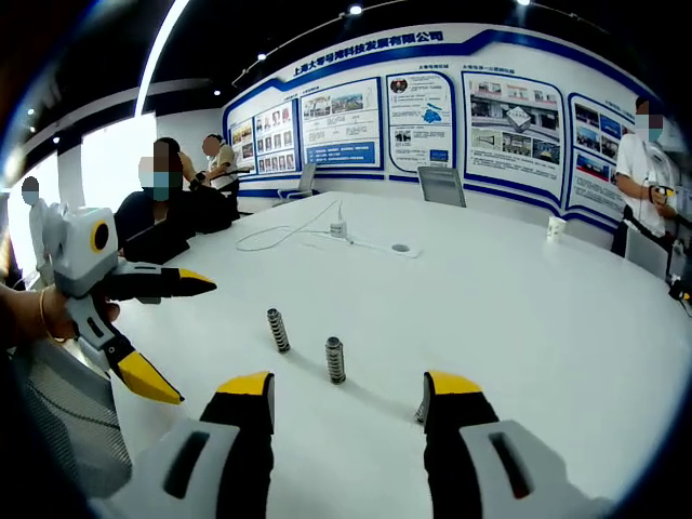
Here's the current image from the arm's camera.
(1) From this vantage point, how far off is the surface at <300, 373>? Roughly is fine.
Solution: Its depth is about 0.2 m.
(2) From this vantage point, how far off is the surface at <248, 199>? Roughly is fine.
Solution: Its depth is about 4.0 m.
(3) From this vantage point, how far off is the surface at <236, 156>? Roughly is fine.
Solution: Its depth is about 3.6 m.
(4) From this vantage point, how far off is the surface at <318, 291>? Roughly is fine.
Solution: Its depth is about 0.4 m.
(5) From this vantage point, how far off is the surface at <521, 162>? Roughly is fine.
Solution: Its depth is about 1.4 m.
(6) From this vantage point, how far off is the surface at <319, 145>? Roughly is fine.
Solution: Its depth is about 2.5 m.
